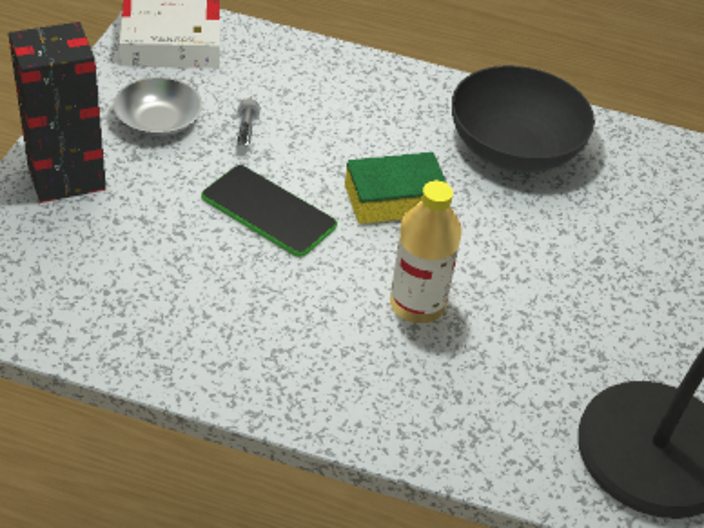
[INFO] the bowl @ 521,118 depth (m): 1.54
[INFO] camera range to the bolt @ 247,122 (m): 1.47
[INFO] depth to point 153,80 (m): 1.51
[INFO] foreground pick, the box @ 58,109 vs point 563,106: box @ 58,109
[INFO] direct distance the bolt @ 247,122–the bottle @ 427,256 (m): 0.36
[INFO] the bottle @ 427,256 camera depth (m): 1.22
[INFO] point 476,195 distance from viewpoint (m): 1.45
